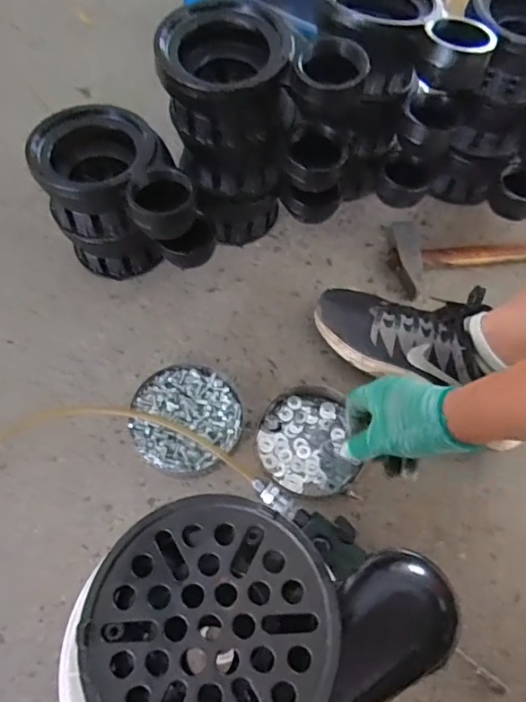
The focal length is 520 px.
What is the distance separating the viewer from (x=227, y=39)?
0.597 metres

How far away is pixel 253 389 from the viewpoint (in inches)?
26.08

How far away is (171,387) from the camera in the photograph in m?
0.637

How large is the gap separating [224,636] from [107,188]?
18.64 inches

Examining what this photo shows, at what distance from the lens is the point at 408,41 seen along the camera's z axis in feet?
1.850

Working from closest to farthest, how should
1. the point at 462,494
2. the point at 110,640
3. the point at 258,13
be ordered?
the point at 110,640, the point at 258,13, the point at 462,494

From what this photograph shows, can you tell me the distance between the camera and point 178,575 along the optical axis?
28.9cm

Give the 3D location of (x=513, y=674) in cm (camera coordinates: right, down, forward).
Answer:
(26.1, 33.7, 54.6)

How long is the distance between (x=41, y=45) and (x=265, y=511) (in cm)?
97.2

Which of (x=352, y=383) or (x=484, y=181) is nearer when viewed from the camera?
(x=352, y=383)

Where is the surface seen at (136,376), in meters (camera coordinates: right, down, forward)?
(-0.162, 0.033, 0.673)

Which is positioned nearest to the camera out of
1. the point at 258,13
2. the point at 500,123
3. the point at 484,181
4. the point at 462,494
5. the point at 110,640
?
the point at 110,640

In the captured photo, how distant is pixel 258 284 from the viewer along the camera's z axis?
0.734 metres

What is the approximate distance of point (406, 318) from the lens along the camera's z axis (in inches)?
24.28

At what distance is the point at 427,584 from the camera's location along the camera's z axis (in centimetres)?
33.2

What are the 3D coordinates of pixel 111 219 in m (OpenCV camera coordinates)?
(-0.178, -0.154, 0.616)

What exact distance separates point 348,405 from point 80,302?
39.2 cm

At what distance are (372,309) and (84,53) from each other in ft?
2.430

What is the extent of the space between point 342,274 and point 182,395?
0.291 metres

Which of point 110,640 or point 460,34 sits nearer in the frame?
point 110,640

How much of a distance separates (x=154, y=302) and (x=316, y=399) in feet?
0.839

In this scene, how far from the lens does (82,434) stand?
0.630 meters
